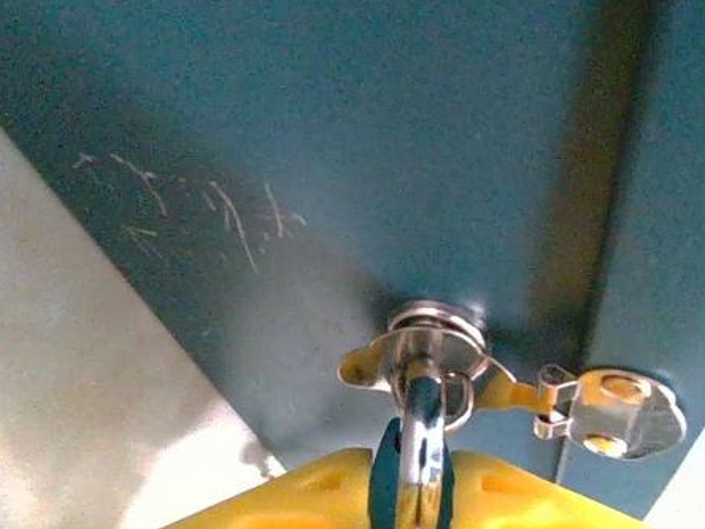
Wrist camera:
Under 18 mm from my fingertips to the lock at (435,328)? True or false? False.
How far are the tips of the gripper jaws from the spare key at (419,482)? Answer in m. About 0.028 m from the spare key at (419,482).
